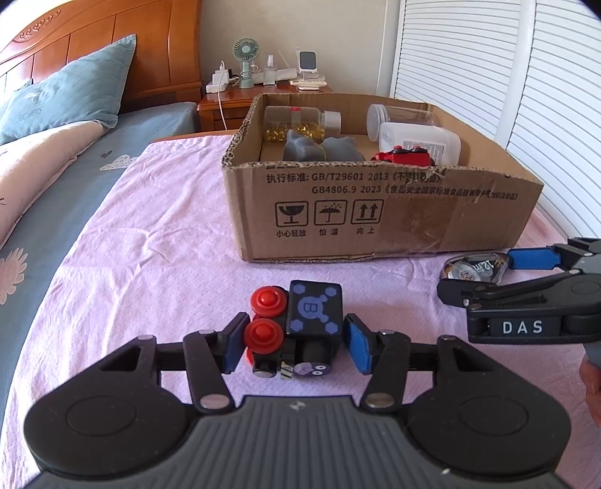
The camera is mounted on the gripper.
Give the depth of the toy train at (296, 331) relative to the camera.
(A) 285 mm
(B) 86 mm
(C) 191 mm
(D) 128 mm
-> (D)
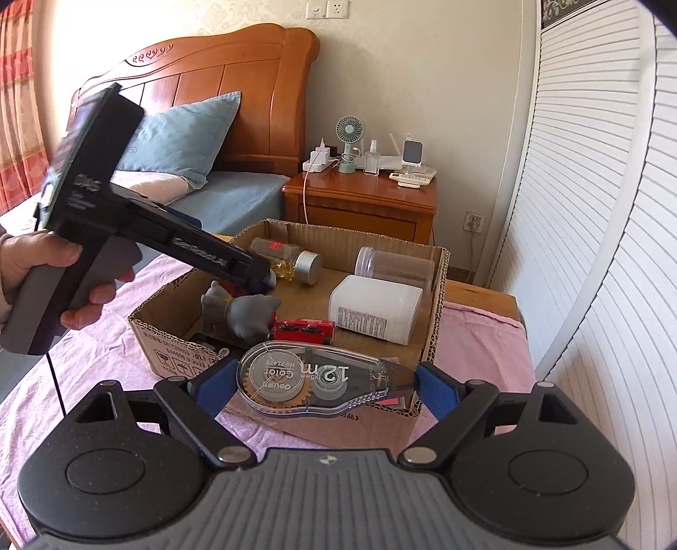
Give the depth of the red toy car at (302, 330) relative to the camera.
(A) 263 mm
(B) 136 mm
(C) 506 mm
-> (A)
